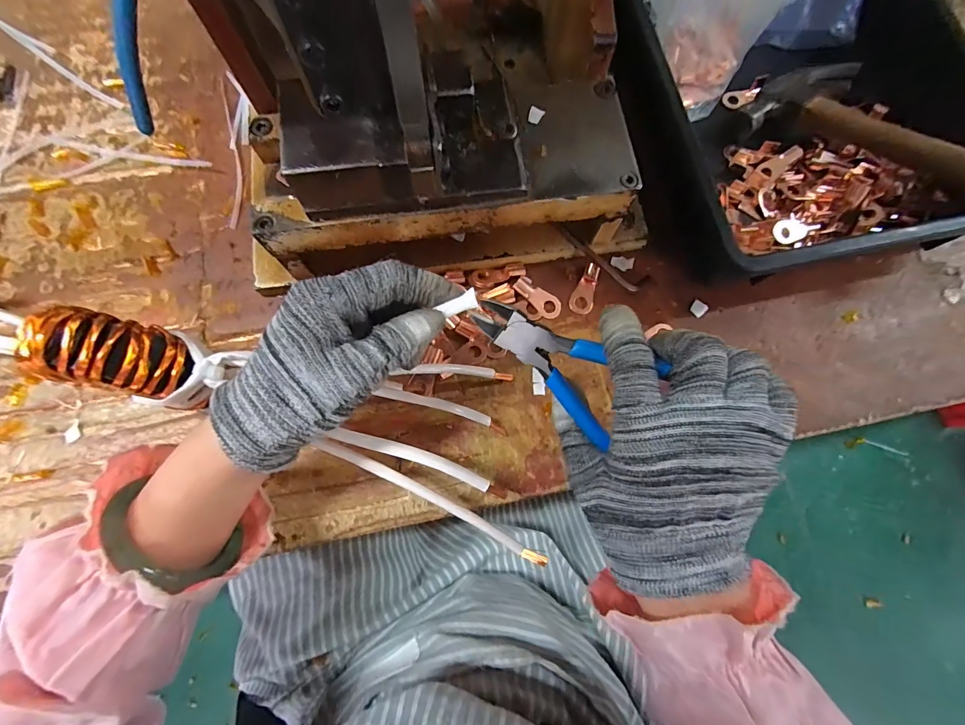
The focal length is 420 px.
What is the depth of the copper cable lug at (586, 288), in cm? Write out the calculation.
Edge pixels: (589, 262), (578, 315)
Actual size ≈ 4.3 cm
Size in pixels = √((589 - 578)² + (315 - 262)²) = 54 px
Distance = focal length × actual size / size in pixels = 420 × 4.3 / 54 = 33.4 cm
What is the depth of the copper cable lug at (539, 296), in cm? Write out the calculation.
Edge pixels: (513, 283), (559, 315)
Actual size ≈ 4.4 cm
Size in pixels = √((559 - 513)² + (315 - 283)²) = 56 px
Distance = focal length × actual size / size in pixels = 420 × 4.4 / 56 = 33.0 cm
